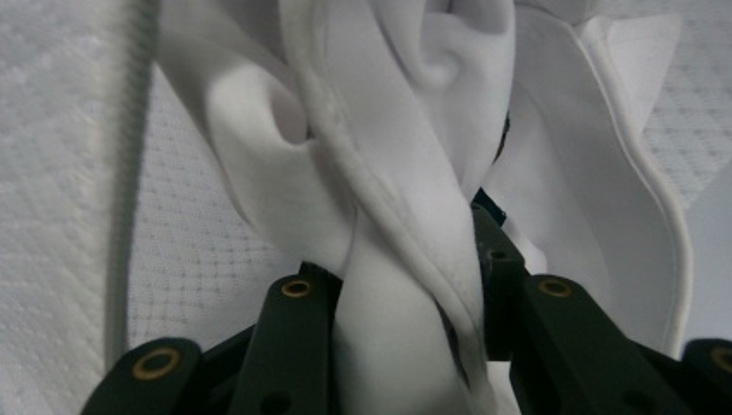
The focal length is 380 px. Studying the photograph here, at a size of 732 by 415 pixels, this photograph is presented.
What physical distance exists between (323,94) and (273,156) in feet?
0.051

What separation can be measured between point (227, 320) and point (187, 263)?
3.2 centimetres

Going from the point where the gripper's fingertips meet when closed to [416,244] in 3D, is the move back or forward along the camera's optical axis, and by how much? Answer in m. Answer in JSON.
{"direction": "back", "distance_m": 0.044}

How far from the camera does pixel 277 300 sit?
0.236 feet

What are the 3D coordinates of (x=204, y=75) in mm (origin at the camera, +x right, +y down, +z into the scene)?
(-32, -26, 74)

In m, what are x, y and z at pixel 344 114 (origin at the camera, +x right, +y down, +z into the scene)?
(-0.004, -0.017, 0.069)

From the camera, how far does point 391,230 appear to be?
7.0 cm

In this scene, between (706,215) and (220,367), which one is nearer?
(220,367)

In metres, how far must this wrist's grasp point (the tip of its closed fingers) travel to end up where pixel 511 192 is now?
0.053

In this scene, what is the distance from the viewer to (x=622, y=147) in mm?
112

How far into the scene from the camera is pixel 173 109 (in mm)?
138

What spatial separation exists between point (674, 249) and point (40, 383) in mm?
187

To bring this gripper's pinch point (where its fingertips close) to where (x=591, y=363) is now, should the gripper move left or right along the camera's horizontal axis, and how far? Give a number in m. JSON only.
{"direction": "right", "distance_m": 0.022}

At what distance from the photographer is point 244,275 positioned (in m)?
0.122

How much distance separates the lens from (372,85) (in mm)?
70

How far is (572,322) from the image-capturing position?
62 millimetres

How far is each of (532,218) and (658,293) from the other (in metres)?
0.045

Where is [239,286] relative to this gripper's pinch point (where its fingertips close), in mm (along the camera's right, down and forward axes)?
(-51, 18, 7)

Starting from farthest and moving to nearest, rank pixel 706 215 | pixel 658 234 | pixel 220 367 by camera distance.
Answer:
pixel 706 215, pixel 658 234, pixel 220 367

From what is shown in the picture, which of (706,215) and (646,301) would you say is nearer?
(646,301)

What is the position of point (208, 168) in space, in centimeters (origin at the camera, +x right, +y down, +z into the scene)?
(-5.8, -1.4, 13.8)

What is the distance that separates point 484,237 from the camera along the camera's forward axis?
84mm

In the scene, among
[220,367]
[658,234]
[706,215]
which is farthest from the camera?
[706,215]

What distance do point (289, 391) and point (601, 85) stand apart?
0.114 meters

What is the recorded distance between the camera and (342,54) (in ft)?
0.223

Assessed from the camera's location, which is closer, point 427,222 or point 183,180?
point 427,222

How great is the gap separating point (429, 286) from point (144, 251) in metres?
0.111
